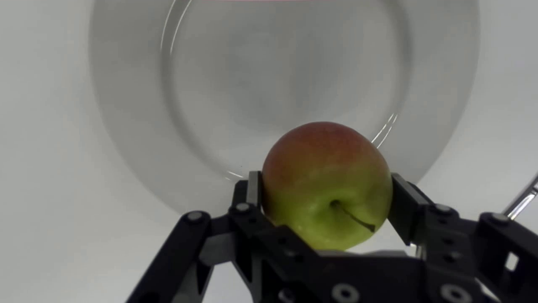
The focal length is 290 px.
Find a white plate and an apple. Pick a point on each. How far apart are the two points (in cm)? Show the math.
White plate: pixel (264, 66), depth ≈ 20.4 cm
Apple: pixel (328, 180), depth ≈ 13.4 cm
Gap in the image plane ≈ 7.9 cm
Depth gap = 20.4 - 13.4 = 7.0 cm
Total distance = √(gap in the image plane² + depth gap²) = √(7.9² + 7.0²) = 10.6 cm
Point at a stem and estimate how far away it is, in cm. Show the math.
Pixel: (335, 203)
Edges: (332, 201), (374, 229)
Span in pixels = √((374 - 332)² + (229 - 201)²) = 50 px
Actual span ≈ 2.6 cm
Depth = focal length · actual span / span in pixels = 290 · 2.6 / 50 = 15.1 cm
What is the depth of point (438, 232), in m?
0.098
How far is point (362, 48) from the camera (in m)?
0.203
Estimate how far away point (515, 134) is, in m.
0.237
